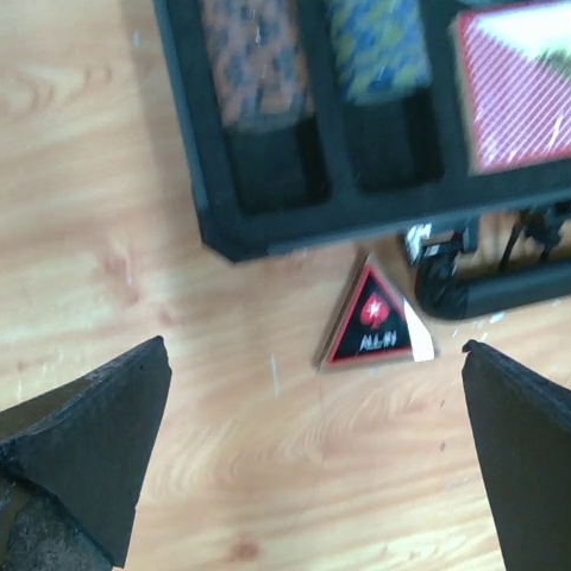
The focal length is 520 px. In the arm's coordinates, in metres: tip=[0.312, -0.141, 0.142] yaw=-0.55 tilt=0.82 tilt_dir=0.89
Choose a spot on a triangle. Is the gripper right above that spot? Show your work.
Triangle: pixel (377, 321)
Going straight down, the gripper lands at: (283, 303)
Error right in the image ~ 0.050 m
Error up in the image ~ -0.009 m
Image right, in the arm's axes = (cos(yaw), sin(yaw)) = (cos(-0.55), sin(-0.55)) = (0.853, -0.523)
Image up, in the arm's axes = (-sin(yaw), cos(yaw)) = (0.523, 0.853)
Move = error right * image right + error up * image up = 0.050 * (0.853, -0.523) + (-0.009) * (0.523, 0.853) = (0.038, -0.034) m
Target = tip + move = (0.312, -0.141) + (0.038, -0.034) = (0.350, -0.175) m
Length of the move = sqrt(0.038**2 + (-0.034)**2) = 0.051 m
Lined up (within 0.02 m)? 0.051 >= 0.02, so no
